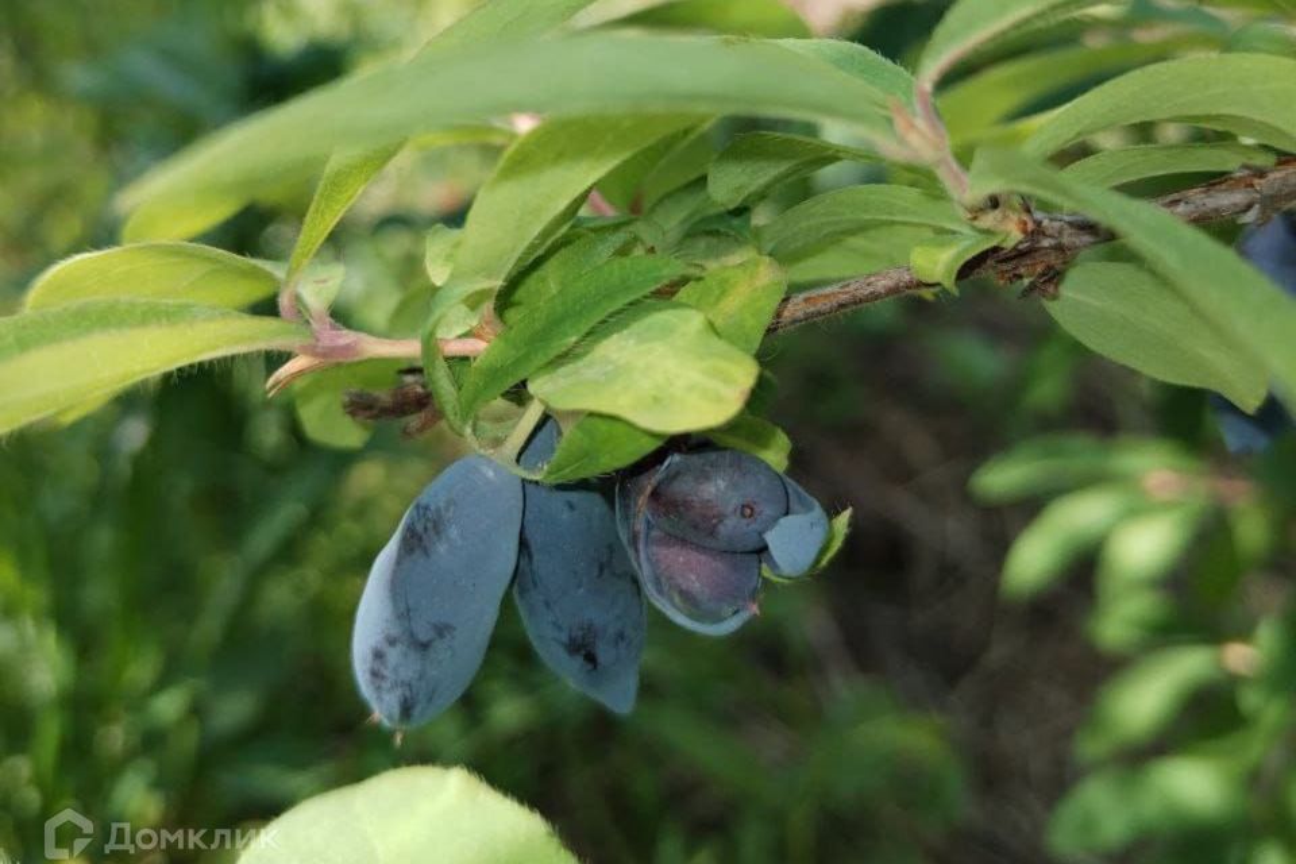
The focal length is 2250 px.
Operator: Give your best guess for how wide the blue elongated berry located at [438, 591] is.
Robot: 1.0 centimeters
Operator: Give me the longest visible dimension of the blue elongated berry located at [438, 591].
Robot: 2.2 centimeters
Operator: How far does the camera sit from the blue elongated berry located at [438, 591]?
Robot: 17.6 centimeters
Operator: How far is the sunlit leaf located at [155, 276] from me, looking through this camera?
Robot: 18.1 centimeters
